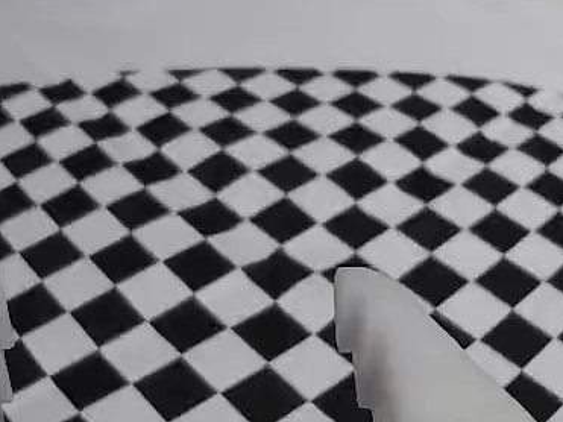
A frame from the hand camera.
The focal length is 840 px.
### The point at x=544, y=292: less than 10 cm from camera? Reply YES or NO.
NO

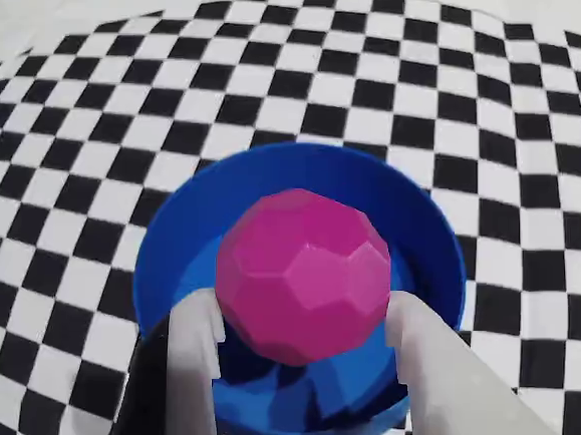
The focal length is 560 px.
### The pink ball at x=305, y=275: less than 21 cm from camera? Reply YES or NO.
YES

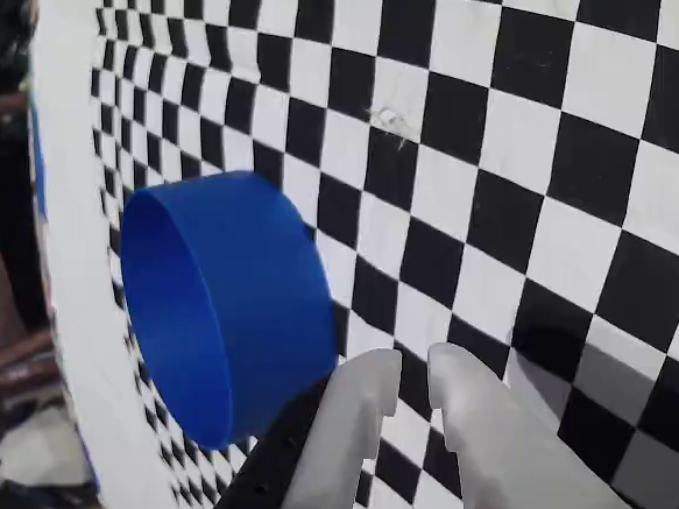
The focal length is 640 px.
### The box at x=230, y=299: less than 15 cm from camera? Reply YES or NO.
NO

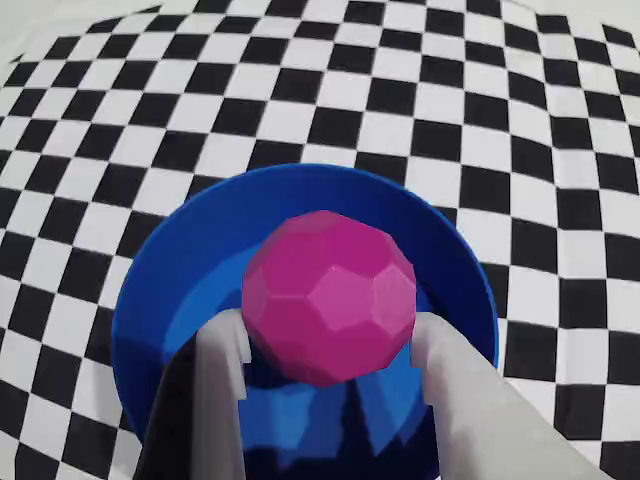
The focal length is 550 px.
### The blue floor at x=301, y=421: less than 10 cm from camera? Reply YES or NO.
NO

